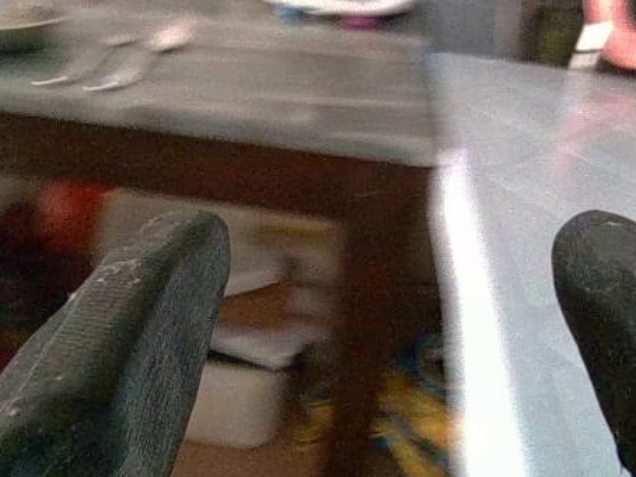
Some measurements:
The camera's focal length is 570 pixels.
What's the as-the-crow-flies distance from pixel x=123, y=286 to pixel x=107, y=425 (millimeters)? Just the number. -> 17
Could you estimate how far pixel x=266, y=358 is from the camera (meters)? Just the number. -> 0.865
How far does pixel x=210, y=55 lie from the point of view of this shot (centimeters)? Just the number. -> 55.1
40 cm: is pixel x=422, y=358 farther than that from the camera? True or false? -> True
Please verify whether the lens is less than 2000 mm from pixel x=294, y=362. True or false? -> True
